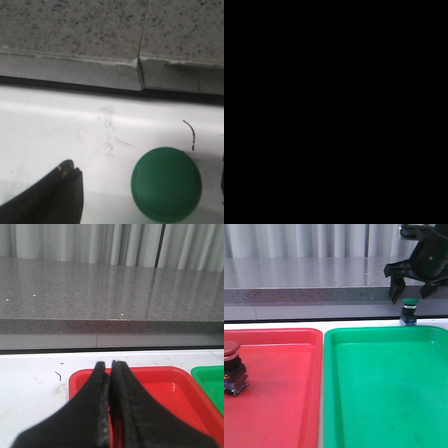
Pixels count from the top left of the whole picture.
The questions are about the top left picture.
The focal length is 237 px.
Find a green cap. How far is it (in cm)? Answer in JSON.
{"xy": [167, 184], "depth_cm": 13.0}
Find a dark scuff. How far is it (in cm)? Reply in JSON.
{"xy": [193, 134], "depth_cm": 21.5}
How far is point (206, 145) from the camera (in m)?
0.212
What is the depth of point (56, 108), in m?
0.231
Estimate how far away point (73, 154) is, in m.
0.216
